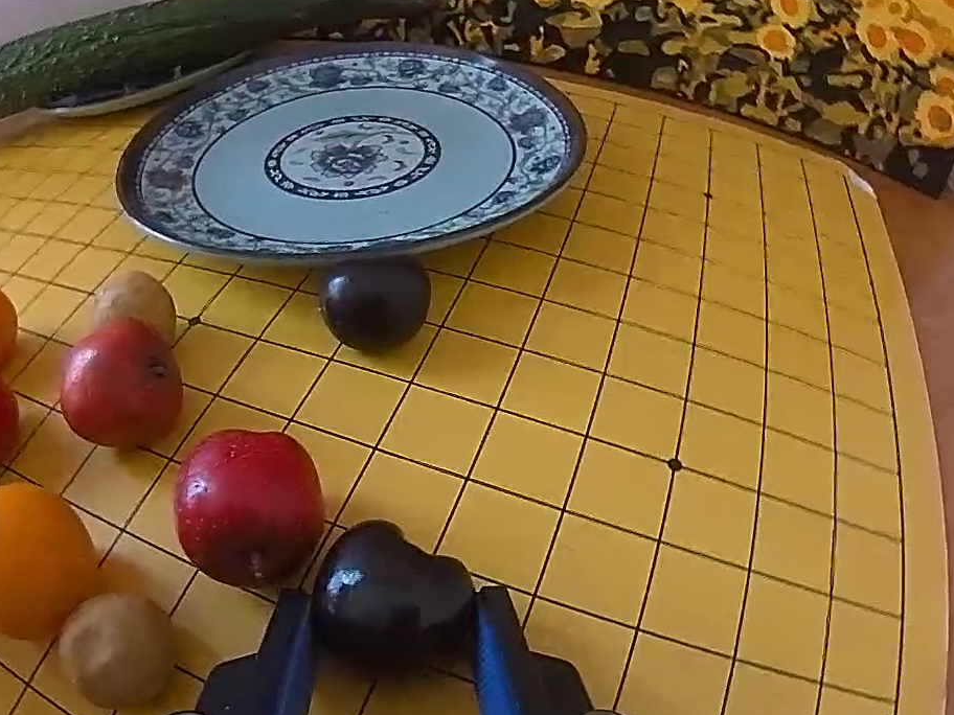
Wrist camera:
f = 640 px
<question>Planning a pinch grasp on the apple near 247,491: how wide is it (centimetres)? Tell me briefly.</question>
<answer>Edge to edge, the apple near 247,491 spans 2.9 cm.</answer>
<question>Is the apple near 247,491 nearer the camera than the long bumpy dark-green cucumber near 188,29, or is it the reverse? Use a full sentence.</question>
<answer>Of the apple near 247,491 and the long bumpy dark-green cucumber near 188,29, the lower depth value goes to the apple.</answer>
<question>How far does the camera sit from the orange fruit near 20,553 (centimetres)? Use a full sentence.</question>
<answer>Looking through the camera, the orange fruit near 20,553 is about 11.2 cm away.</answer>
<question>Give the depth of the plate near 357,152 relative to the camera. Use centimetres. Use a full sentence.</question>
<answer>The estimated depth of the plate near 357,152 from the camera is 23.1 cm.</answer>
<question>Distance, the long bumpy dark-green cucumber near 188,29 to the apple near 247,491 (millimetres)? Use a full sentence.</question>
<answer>The straight-line distance between the long bumpy dark-green cucumber near 188,29 and the apple near 247,491 is 260 mm.</answer>
